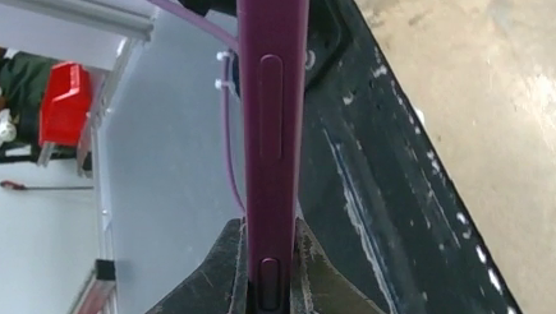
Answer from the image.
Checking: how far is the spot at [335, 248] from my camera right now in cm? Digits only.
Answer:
34.5
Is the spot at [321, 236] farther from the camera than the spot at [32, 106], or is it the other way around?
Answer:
spot at [32, 106]
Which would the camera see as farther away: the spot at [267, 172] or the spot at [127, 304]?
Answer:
spot at [127, 304]
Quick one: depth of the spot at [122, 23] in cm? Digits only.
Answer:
73.9
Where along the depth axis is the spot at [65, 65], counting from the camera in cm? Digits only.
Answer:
125.1
